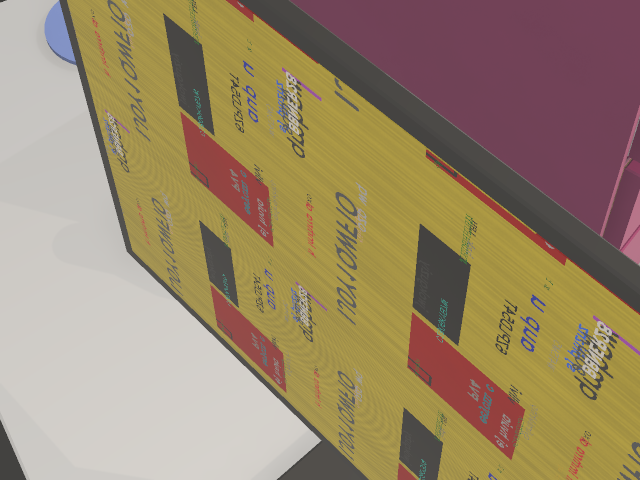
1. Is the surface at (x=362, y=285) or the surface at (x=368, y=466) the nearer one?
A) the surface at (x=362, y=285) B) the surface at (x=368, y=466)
A) the surface at (x=362, y=285)
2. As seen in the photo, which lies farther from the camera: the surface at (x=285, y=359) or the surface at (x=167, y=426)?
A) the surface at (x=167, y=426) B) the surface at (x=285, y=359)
A) the surface at (x=167, y=426)
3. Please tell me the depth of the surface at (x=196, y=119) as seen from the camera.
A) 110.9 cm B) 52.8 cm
B) 52.8 cm
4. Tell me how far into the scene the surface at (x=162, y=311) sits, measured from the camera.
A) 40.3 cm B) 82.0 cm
B) 82.0 cm
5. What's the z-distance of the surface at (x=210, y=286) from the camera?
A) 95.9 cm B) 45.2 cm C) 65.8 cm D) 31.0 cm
C) 65.8 cm
